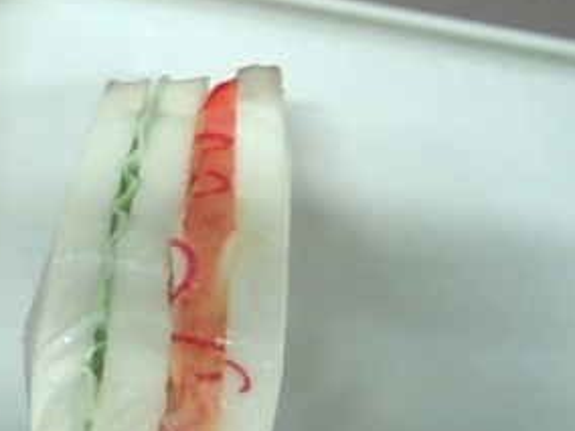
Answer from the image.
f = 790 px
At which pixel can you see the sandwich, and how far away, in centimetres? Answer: (165, 373), 14.8 cm
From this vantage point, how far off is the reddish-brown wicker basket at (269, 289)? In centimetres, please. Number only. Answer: no reddish-brown wicker basket in this image
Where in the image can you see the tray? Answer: (559, 332)
